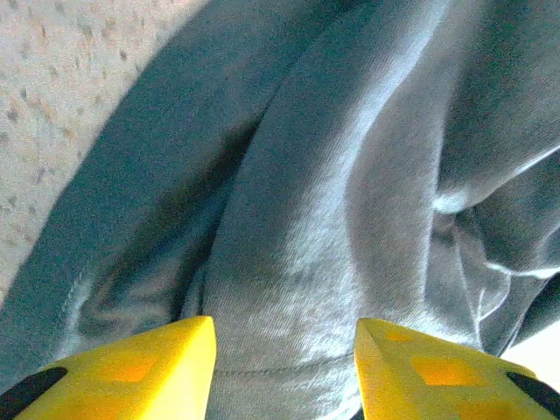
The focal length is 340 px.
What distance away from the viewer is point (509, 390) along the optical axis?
57 mm

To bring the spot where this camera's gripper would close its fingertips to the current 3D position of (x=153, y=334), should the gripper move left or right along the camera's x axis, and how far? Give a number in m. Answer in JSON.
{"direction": "left", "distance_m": 0.030}

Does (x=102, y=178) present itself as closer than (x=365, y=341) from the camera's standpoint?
No

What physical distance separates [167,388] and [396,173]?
99 mm

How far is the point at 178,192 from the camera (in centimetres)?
11.5

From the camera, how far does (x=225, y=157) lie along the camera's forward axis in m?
0.119

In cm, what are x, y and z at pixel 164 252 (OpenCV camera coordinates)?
(-3.9, 1.5, 11.6)

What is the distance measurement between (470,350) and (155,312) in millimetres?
95

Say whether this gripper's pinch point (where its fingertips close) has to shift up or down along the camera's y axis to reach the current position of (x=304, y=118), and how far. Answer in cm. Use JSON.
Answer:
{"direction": "up", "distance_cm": 6.3}

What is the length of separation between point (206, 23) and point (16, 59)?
58 mm

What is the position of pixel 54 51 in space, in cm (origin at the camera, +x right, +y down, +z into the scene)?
(-6.7, -4.7, 10.0)

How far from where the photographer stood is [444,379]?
0.069 m

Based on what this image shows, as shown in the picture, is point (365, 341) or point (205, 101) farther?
point (205, 101)

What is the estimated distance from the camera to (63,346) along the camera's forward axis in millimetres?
109

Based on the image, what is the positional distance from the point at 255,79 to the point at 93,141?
0.189 feet

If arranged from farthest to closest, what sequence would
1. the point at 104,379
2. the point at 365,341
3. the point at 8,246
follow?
the point at 8,246, the point at 365,341, the point at 104,379

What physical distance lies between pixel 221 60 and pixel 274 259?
70 mm

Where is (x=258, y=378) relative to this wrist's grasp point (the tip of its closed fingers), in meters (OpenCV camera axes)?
(-0.009, 0.024, 0.024)

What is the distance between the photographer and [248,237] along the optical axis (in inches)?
4.27

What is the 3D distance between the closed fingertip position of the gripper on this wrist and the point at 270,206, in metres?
0.038

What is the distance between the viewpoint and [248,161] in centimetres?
11.4

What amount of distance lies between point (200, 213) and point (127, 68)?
0.172 ft

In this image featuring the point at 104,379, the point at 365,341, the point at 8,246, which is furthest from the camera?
the point at 8,246

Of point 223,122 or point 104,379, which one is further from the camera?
point 223,122

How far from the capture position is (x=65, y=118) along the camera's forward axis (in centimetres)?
10.4

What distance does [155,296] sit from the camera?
0.116 meters

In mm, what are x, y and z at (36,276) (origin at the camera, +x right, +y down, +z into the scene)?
(-77, 21, 107)
